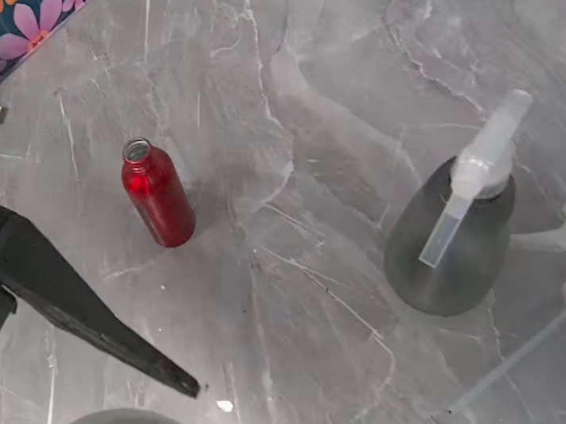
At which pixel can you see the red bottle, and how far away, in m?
(157, 193), 0.451 m

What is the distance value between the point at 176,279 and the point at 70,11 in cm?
46.7

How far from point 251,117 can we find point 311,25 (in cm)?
13.1

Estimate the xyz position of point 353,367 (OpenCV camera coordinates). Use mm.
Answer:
(52, 120, 473)

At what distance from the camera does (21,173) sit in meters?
0.573

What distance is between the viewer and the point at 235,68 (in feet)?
2.051

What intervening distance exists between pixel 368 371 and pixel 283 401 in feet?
0.239

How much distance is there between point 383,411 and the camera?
456 millimetres

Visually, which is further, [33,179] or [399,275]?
[33,179]

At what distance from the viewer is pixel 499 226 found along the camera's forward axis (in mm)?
406

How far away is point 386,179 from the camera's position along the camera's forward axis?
551mm

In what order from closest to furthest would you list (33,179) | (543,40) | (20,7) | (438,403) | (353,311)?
(438,403)
(353,311)
(33,179)
(543,40)
(20,7)

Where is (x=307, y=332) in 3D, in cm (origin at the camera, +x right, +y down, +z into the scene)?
(1.7, 9.7, 48.6)

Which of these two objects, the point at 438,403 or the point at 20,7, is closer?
the point at 438,403

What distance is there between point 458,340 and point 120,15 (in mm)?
519

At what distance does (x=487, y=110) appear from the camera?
1.905ft

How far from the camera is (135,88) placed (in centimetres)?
62.0

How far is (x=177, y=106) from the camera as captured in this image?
60.5 cm
